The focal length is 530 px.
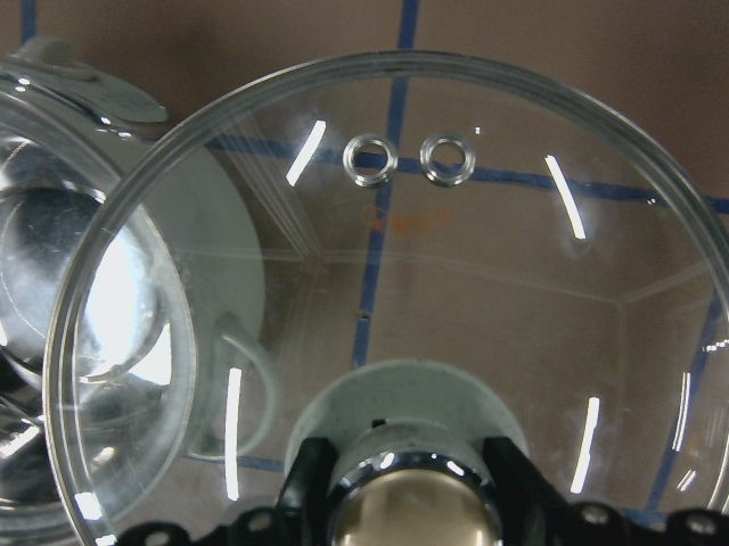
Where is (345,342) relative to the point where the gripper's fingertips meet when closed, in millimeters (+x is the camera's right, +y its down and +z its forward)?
(-27, -6, 228)

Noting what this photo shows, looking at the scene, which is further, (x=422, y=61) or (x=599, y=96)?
(x=599, y=96)

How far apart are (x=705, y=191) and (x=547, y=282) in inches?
4.69

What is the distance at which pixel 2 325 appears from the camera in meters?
0.363

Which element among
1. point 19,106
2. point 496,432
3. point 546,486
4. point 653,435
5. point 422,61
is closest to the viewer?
point 546,486

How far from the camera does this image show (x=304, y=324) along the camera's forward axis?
0.367m

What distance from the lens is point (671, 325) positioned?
1.162ft

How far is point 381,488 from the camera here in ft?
0.401

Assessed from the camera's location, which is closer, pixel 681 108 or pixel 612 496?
pixel 681 108

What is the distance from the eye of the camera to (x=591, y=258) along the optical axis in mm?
345

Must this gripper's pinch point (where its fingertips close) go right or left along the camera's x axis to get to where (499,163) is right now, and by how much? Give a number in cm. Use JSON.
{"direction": "right", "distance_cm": 6.7}

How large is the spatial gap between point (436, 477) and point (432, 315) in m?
0.250

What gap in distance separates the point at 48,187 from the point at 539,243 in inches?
12.23

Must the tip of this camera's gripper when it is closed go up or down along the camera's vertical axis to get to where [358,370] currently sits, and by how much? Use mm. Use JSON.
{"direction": "up", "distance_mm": 30}

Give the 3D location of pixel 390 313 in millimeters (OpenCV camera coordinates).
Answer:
(17, 29, 380)

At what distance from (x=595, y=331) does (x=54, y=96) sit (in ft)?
1.127

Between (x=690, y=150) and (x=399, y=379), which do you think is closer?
(x=399, y=379)

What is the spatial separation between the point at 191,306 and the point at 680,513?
7.27 inches

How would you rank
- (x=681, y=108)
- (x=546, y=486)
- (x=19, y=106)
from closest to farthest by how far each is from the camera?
(x=546, y=486)
(x=19, y=106)
(x=681, y=108)

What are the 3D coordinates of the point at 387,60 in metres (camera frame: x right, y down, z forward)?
(0.007, -0.072, 0.180)

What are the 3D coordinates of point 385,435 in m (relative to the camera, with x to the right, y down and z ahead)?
(0.005, 0.041, 0.134)

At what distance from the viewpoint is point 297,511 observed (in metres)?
0.114

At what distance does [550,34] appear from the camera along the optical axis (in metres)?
0.327

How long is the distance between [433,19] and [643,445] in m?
0.321

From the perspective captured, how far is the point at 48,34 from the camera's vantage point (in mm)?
341

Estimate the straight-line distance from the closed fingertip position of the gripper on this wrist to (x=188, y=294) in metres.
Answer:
0.119

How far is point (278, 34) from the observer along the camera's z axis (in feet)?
1.097
